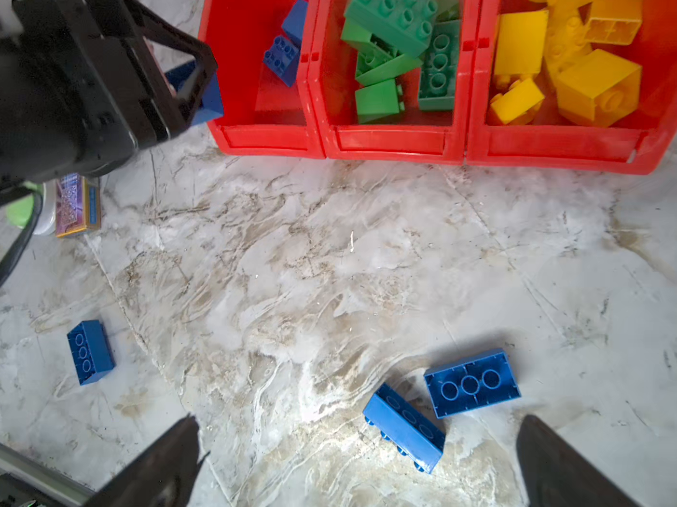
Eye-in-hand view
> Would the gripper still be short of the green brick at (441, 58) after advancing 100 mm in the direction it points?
Yes
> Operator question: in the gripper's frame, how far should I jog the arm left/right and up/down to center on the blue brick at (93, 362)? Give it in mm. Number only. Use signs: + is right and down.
-305, 192
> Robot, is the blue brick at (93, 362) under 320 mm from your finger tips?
No
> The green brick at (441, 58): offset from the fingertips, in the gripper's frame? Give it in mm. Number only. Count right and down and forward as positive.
73, -99, 251
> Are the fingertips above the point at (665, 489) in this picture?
Yes
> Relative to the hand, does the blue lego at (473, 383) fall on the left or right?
right
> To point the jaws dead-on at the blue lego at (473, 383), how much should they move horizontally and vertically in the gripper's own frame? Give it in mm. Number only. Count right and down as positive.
91, 113
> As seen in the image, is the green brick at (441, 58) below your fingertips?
No
